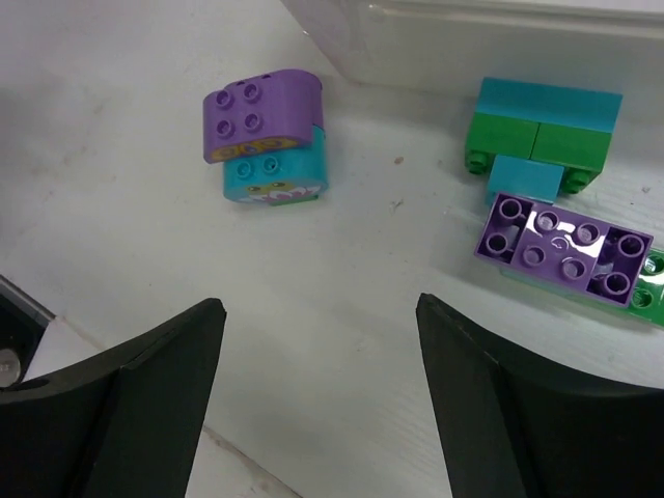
What distance is pixel x=287, y=86 from the camera at? Round it. Say it as you would aloud.
=> twenty-one centimetres
What distance is pixel x=137, y=394 from the camera at? Round it. Say it as you would aloud.
=> nine centimetres
What distance is pixel x=200, y=38 from the camera at? Round it. Say it as you would aloud.
=> thirty-one centimetres
What distance is pixel x=78, y=26 from the camera at? Round it. Say it as you would aloud.
=> thirty-five centimetres
What distance is pixel x=171, y=430 from the camera at? Round it. Say it as you would aloud.
=> ten centimetres
What distance is pixel x=283, y=217 from the camera at? Round it. Say it as you would aloud.
=> twenty-seven centimetres
Measure how far pixel x=78, y=26 and pixel x=308, y=452 are from each other. Round it. Say it as you would aloud.
=> thirty-nine centimetres
